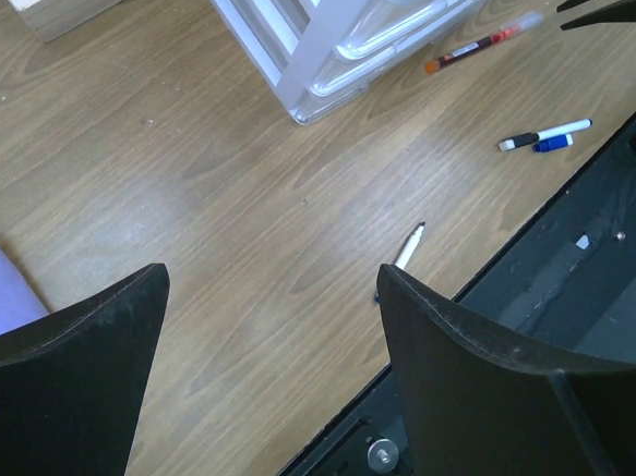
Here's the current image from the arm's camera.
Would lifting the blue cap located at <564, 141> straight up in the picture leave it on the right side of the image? yes
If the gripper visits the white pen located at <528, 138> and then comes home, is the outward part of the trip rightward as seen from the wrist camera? yes
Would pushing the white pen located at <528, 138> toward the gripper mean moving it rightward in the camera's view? no
